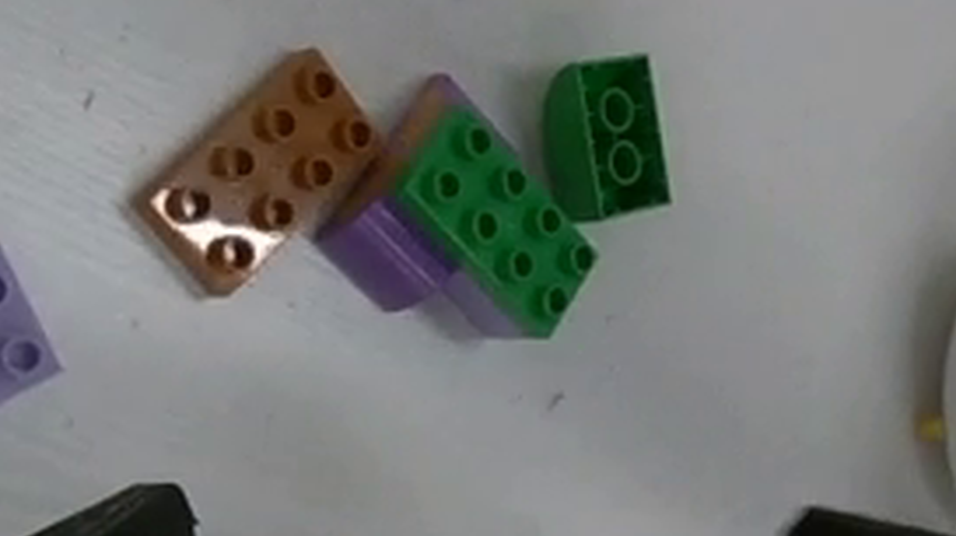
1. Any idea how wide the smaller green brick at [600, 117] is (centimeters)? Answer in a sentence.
The width across the smaller green brick at [600, 117] works out to 3.7cm.
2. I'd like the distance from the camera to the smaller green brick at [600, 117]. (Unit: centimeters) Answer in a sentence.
The smaller green brick at [600, 117] lies at roughly 40.9cm from the camera.
